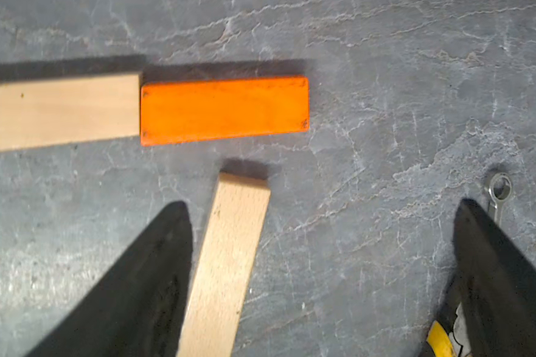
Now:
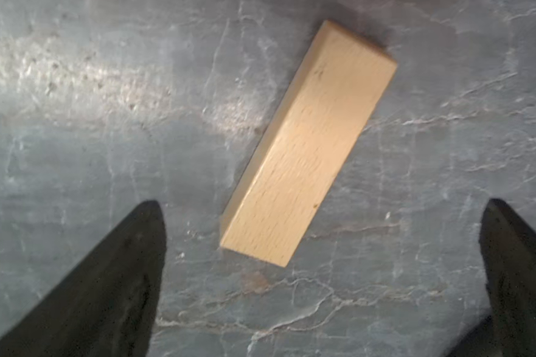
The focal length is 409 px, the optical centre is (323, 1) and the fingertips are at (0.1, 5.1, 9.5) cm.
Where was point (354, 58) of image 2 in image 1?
[239, 195]
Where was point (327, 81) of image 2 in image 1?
[224, 217]
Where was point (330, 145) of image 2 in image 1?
[237, 263]
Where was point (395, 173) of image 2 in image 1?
[299, 270]
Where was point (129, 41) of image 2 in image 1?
[85, 228]
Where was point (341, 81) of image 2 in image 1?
[233, 214]
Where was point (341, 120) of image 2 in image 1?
[240, 241]
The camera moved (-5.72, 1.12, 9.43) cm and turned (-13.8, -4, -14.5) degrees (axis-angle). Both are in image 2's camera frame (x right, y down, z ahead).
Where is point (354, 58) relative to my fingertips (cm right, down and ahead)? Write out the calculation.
Match in image 1: (239, 195)
Lens distortion: small
With the camera's turn undone = (239, 195) rotated by (13.8, 4, 14.5) degrees = (243, 63)
Disparity in x = 243 - 354 = -111 px
Pixels from centre = 243 - 323 = -80 px
Depth = (focal length * move right - pixels from centre * move ahead) / disparity = (409 * (-5.72) - (-80) * 9.43) / (-111) = (-2339.48 - (-754.4)) / (-111) = -1585.08 / (-111) = 14.3 cm
Right of the camera: about 1.1 cm
Down from the camera: about 1.8 cm
Offset = (right, down, depth) - fingertips = (1.1, 1.8, 14.3) - (0.1, 5.1, 9.5) = (1.0, -3.3, 4.8) cm
Between the fingers? no
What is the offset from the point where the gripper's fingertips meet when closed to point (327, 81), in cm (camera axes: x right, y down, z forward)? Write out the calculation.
Match in image 1: (224, 217)
Lens distortion: small
With the camera's turn undone = (224, 217) rotated by (13.8, 4, 14.5) degrees = (226, 78)
Disparity in x = 226 - 327 = -101 px
Pixels from centre = 226 - 323 = -97 px
Depth = (focal length * move right - pixels from centre * move ahead) / disparity = (409 * (-5.72) - (-97) * 9.43) / (-101) = (-2339.48 - (-914.71)) / (-101) = -1424.77 / (-101) = 14.1 cm
Right of the camera: about 0.1 cm
Down from the camera: about 2.6 cm
Offset = (right, down, depth) - fingertips = (0.1, 2.6, 14.1) - (0.1, 5.1, 9.5) = (0.0, -2.5, 4.6) cm
Between the fingers? no
